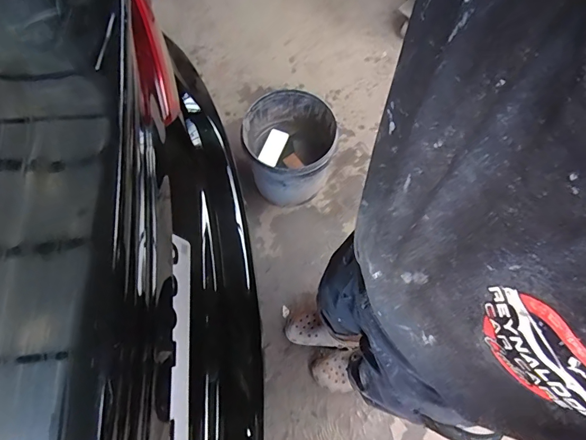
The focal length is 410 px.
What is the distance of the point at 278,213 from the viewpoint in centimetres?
147.7

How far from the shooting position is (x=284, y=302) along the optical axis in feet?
4.489

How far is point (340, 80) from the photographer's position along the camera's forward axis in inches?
67.86

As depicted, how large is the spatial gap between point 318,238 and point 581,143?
4.198 feet

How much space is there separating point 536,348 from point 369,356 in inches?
19.43

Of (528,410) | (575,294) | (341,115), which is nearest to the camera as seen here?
(575,294)

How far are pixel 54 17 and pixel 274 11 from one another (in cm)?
176.8

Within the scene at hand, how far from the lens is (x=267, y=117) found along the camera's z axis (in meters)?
1.390

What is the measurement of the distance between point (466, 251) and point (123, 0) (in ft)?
0.934

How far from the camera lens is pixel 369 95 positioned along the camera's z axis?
1665mm

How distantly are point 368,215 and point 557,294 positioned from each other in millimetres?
215

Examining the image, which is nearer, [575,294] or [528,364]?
[575,294]

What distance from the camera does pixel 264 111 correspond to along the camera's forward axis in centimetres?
135.9

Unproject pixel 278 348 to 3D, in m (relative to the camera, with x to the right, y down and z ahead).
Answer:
(-0.044, 0.407, 1.299)

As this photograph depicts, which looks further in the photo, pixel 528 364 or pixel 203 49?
pixel 203 49

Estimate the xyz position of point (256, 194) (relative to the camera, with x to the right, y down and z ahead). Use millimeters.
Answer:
(-129, -91, 1465)

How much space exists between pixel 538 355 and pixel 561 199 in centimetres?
9.4

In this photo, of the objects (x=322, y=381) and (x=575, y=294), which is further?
(x=322, y=381)

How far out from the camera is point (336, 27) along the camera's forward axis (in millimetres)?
1825

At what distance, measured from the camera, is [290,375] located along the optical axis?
1292 mm

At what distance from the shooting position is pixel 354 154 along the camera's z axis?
1593 millimetres

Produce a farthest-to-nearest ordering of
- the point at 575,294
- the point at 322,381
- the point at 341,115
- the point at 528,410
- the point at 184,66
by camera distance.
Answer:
the point at 341,115 > the point at 322,381 > the point at 184,66 > the point at 528,410 > the point at 575,294

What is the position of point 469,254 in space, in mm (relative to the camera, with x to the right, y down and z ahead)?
(111, 22, 259)
